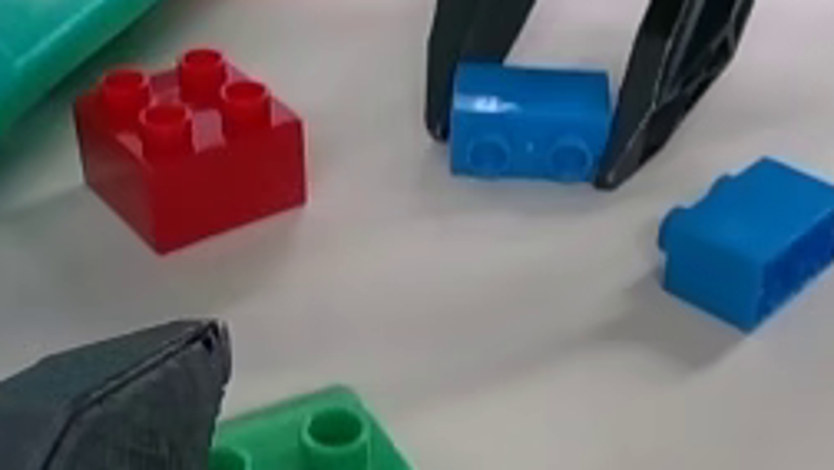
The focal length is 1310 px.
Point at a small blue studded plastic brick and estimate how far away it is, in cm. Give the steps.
Pixel: (759, 236)
Edge pixels: (712, 187), (795, 289)
Apparent size = √((795 - 712)² + (289 - 187)²) = 132 px
Actual size ≈ 2.4 cm
Distance = focal length · actual size / apparent size = 1310 · 2.4 / 132 = 23.8 cm
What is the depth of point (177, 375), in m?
0.09
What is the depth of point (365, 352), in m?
0.21
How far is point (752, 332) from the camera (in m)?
0.22
